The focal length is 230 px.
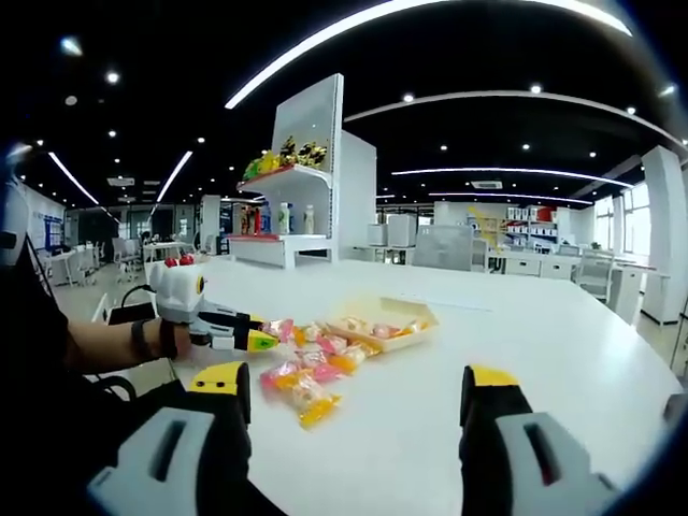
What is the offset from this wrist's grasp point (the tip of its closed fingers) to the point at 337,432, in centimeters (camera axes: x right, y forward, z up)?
(-2.7, 4.4, -11.1)

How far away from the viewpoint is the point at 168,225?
199.61 inches

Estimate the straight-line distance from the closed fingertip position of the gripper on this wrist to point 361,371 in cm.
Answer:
18.4

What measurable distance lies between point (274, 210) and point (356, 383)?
47.89 inches

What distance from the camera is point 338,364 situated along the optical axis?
0.279 m

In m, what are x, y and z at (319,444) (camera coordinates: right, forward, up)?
(-0.031, 0.154, -0.168)

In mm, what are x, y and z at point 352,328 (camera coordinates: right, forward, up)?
(-3, 371, -116)

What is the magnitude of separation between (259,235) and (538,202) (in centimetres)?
659.7

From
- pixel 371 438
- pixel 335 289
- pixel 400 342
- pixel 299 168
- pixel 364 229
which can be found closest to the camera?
pixel 371 438

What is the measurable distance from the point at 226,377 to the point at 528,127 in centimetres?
432.0

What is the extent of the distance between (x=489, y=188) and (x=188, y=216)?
8741 mm

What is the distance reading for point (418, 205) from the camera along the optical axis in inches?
210.91

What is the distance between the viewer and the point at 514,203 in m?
4.865

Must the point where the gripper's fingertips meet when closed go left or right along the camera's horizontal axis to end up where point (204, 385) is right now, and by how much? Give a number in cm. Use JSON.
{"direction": "left", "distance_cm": 7.4}

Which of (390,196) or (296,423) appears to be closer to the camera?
(296,423)

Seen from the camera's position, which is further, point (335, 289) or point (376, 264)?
point (376, 264)

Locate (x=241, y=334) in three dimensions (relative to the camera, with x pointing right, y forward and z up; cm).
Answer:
(-15.1, 26.7, -10.1)

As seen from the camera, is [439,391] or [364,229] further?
[364,229]

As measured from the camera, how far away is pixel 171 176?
163.27 inches

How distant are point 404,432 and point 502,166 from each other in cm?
556.3

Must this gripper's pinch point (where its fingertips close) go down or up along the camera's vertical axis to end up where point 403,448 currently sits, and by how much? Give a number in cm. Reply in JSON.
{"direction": "down", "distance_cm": 11.5}

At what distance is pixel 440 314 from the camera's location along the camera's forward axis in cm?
50.3

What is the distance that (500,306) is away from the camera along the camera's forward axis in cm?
52.0

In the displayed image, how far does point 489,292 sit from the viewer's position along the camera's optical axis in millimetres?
661

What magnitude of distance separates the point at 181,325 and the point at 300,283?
0.588 m

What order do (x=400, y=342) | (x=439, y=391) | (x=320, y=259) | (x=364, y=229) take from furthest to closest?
(x=364, y=229) > (x=320, y=259) > (x=400, y=342) > (x=439, y=391)

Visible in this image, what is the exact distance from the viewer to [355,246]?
3.118 meters
